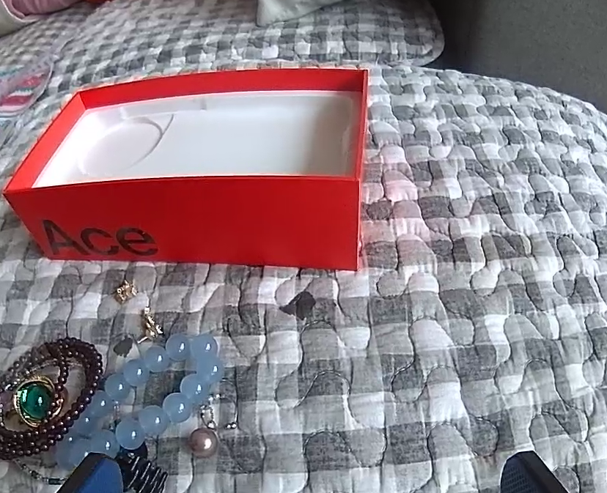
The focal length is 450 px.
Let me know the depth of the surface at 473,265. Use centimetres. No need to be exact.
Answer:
22 cm
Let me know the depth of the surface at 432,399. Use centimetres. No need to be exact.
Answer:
17 cm
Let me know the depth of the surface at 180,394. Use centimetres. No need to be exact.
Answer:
17 cm
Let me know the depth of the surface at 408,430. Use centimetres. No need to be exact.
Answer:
16 cm
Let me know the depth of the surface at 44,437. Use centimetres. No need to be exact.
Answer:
15 cm
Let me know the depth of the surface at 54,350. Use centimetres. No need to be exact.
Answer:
19 cm
